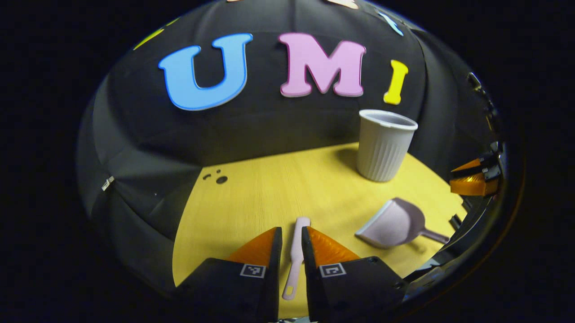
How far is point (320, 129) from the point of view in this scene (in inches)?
21.42

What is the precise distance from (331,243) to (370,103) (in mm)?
612

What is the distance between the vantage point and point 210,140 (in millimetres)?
483

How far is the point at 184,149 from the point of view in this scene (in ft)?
1.573

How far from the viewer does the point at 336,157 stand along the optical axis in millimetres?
583

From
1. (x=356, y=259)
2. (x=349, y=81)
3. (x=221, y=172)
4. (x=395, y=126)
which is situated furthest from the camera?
(x=221, y=172)

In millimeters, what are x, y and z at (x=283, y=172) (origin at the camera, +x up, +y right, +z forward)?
(-39, -12, 532)

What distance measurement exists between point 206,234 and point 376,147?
1.856 feet

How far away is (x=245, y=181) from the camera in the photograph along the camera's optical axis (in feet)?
1.686

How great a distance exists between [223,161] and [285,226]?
0.400m

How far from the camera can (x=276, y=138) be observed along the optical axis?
541 millimetres

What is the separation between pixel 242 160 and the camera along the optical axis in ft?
1.946

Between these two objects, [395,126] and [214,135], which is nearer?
[395,126]

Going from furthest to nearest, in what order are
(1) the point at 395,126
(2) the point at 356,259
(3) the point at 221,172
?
(3) the point at 221,172 → (1) the point at 395,126 → (2) the point at 356,259

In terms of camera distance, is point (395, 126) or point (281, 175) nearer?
point (395, 126)

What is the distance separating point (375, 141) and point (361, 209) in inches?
8.73

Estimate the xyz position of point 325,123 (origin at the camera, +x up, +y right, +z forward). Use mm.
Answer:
(181, 149, 527)

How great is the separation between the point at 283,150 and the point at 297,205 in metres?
0.282

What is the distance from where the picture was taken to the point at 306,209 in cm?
37.8

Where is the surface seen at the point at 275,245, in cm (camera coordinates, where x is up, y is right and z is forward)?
(-7.7, -1.0, 10.1)

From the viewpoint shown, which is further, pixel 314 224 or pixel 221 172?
pixel 221 172

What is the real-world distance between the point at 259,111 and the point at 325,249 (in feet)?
1.537

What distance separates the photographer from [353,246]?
25.7 cm
